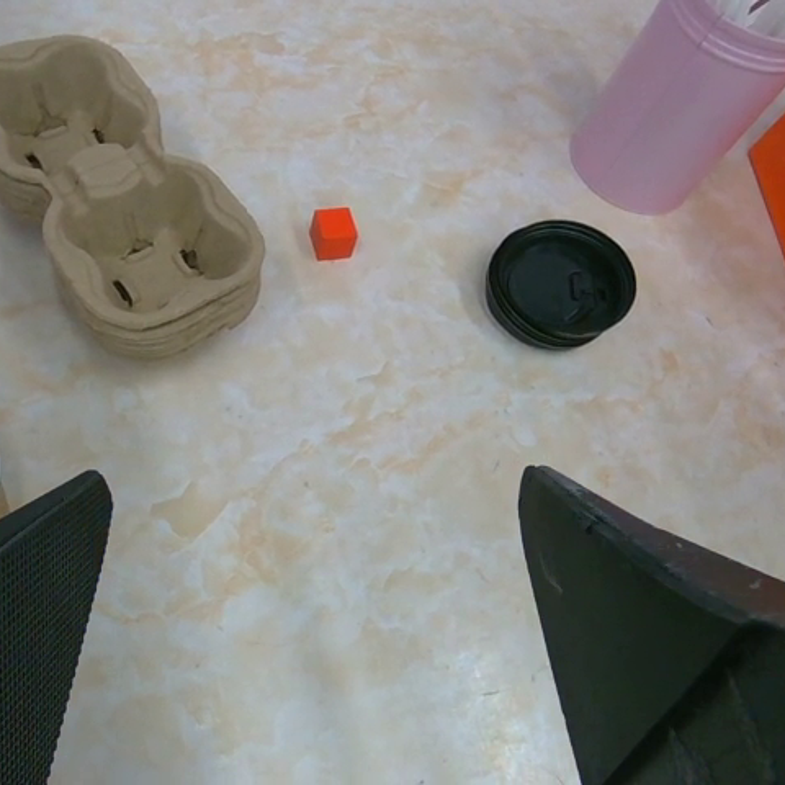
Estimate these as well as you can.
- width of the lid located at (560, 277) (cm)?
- 10.0 centimeters
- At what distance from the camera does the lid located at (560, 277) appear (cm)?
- 48.9 centimeters
